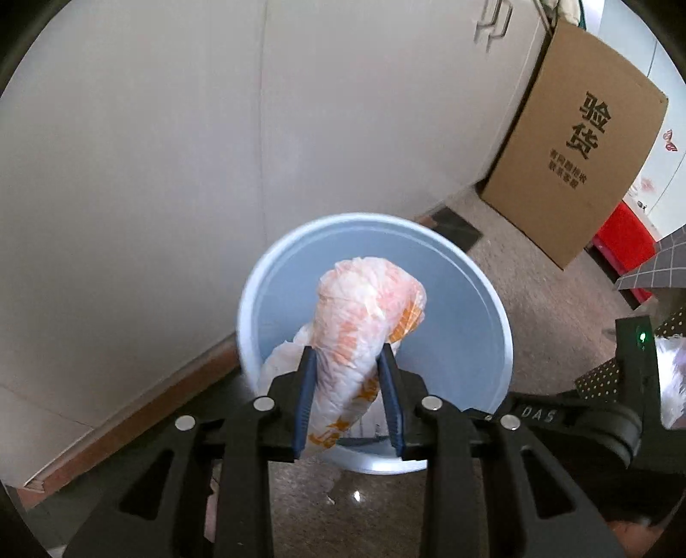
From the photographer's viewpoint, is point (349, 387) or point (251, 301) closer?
point (349, 387)

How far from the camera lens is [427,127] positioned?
355 millimetres

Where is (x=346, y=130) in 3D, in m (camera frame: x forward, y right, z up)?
(0.253, 0.001, 0.171)

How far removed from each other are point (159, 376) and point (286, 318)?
219 millimetres

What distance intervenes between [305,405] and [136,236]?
191mm

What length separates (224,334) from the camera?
1.172ft

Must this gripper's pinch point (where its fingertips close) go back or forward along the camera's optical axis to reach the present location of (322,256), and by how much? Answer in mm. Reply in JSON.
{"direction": "forward", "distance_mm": 163}

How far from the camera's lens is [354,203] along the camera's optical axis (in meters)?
0.375

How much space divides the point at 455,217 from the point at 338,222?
2.063 feet

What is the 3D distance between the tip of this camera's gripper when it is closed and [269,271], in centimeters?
12.8

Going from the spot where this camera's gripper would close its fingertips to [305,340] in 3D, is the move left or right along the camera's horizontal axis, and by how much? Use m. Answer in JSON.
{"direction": "left", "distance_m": 0.021}

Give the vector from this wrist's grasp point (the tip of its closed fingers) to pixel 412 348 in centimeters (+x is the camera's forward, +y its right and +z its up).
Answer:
(26.4, 10.5, -6.1)

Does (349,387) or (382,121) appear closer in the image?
(349,387)

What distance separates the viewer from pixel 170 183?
0.519 feet

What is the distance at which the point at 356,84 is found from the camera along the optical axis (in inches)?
8.27

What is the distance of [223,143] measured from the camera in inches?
6.66

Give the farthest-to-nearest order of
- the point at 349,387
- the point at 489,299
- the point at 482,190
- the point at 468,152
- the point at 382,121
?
the point at 482,190 > the point at 468,152 > the point at 382,121 > the point at 489,299 > the point at 349,387

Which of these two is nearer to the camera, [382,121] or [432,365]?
[382,121]

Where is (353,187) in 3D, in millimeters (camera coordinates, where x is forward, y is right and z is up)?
(344, 12, 135)

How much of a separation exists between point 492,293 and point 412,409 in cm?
21.7

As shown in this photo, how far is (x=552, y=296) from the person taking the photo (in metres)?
0.645

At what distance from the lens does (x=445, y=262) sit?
0.286 meters

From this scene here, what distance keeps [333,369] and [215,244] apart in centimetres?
19.2

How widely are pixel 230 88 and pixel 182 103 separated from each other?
3.7 centimetres

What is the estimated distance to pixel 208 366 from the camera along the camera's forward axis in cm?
39.3

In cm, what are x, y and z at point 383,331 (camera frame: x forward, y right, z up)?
(12.5, 1.8, -2.1)

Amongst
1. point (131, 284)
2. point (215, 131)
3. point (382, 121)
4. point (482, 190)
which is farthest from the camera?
point (482, 190)
